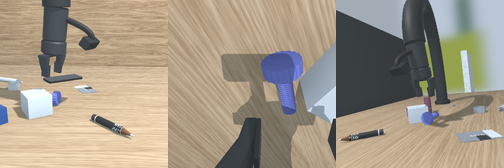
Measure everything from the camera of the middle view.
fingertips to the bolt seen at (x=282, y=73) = 5.0 cm
